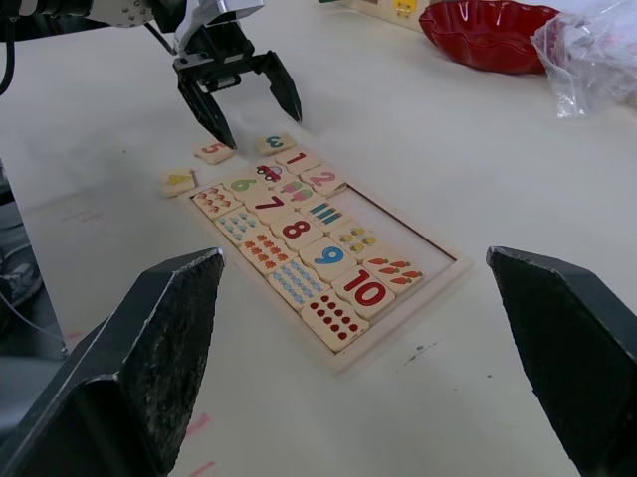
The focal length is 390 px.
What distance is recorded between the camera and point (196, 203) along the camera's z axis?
1.028 feet

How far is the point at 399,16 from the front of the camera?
633 millimetres

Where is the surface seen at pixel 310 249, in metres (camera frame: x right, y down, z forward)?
(-0.005, 0.009, 0.274)

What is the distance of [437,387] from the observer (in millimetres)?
205

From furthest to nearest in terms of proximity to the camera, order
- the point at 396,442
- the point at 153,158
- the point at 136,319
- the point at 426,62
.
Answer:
the point at 426,62
the point at 153,158
the point at 396,442
the point at 136,319

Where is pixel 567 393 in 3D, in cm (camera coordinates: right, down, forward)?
(4.6, 2.9, 7.1)

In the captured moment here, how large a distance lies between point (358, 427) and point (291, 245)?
0.128 m

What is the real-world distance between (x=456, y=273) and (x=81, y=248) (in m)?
0.268

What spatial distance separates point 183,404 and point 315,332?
158 mm

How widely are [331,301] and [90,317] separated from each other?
5.90 inches

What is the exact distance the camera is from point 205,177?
34.5cm

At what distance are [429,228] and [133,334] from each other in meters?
0.260

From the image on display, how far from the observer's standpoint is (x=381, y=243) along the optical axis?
27.8 cm

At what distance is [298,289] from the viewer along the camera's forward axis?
0.248m

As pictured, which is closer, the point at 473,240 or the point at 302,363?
the point at 302,363

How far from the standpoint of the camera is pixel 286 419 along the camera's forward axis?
194 millimetres

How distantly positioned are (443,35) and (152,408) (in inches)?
21.86

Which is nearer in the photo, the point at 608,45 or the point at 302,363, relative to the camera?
the point at 302,363

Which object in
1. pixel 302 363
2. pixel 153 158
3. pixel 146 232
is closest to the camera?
pixel 302 363

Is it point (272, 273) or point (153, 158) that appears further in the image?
point (153, 158)

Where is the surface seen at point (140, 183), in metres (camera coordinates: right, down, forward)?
(-0.155, -0.048, 0.341)

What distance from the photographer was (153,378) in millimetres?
63

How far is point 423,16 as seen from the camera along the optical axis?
53.7 centimetres
